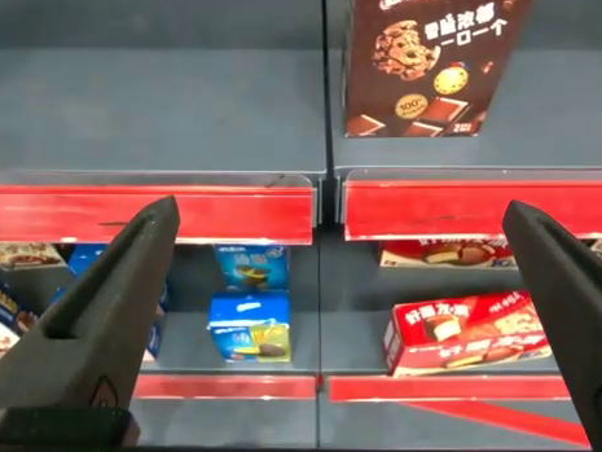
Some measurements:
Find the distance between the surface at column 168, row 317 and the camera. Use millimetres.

626 mm.

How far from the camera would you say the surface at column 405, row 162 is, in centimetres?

26.9 cm.

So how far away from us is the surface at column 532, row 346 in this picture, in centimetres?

54.1 cm.

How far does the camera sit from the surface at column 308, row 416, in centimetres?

73.1 cm.

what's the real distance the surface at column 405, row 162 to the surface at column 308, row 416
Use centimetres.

59.4 cm.

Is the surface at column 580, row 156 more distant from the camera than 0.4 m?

No.

